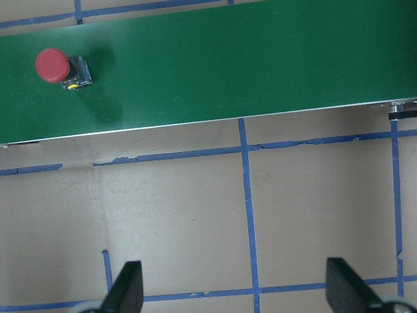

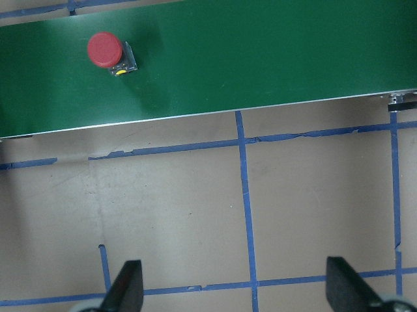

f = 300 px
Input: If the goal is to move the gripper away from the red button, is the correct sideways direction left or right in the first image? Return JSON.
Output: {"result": "right"}
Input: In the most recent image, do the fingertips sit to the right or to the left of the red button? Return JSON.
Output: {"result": "right"}
